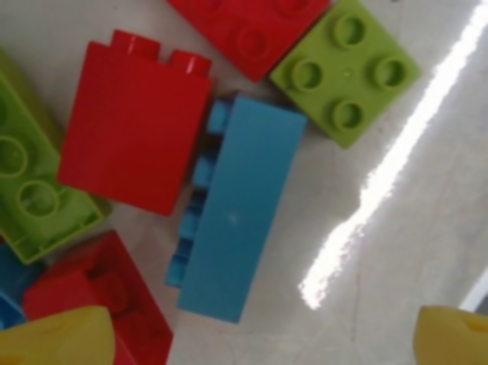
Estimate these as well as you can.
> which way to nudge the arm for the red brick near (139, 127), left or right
left
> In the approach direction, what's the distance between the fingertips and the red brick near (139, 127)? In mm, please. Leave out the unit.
34
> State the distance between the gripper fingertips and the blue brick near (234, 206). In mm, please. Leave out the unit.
33
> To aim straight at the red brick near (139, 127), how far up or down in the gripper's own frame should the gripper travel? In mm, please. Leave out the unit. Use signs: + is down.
-35
